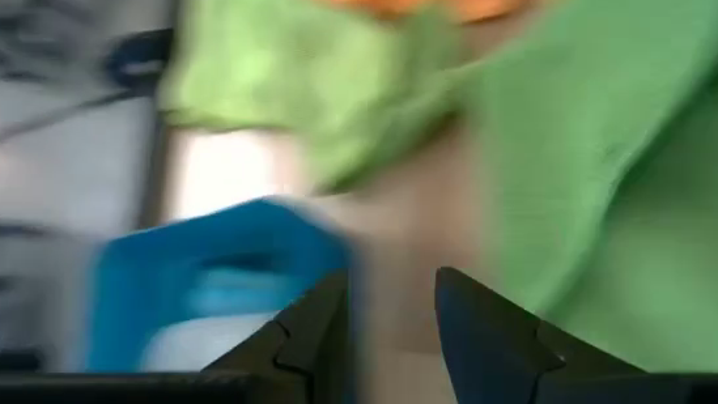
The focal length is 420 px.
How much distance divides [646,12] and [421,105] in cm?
10.4

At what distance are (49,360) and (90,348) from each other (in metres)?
2.534

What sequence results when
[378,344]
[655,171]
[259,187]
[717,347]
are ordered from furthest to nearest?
[259,187]
[378,344]
[655,171]
[717,347]

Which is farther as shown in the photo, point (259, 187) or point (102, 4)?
point (102, 4)

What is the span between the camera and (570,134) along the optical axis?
0.192m

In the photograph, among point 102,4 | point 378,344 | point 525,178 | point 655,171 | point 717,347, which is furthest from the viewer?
point 102,4

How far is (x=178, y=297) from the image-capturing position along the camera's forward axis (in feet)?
1.066

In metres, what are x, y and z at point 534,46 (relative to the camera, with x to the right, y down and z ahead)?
(0.086, -0.077, 0.209)

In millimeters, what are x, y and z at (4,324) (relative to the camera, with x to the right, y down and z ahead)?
(-1874, 650, 2201)

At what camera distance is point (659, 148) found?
0.171 meters

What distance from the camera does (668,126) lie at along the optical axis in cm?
17.1

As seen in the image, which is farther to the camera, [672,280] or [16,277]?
[16,277]

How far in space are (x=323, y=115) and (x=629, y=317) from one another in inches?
7.50

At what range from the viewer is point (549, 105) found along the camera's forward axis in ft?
0.656

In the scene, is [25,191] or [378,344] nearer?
[378,344]

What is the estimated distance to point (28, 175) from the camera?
2.813 metres

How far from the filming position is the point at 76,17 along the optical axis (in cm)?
281.5

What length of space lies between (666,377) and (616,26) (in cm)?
19.8

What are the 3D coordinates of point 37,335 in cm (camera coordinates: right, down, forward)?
(-174.1, 72.2, 225.1)

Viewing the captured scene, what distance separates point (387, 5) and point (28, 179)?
3.385 m

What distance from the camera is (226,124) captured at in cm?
33.3

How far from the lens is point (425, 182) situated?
23.0 centimetres

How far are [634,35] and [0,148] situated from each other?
3870 millimetres
